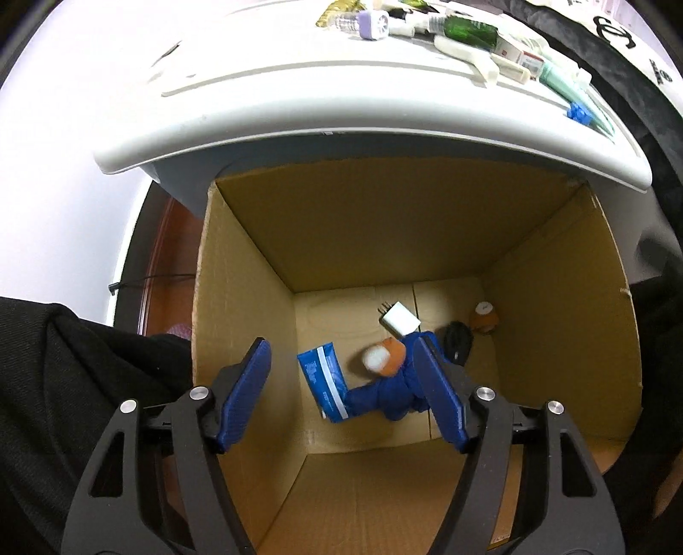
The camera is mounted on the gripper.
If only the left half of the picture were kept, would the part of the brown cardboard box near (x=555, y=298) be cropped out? yes
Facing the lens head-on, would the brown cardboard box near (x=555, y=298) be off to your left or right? left
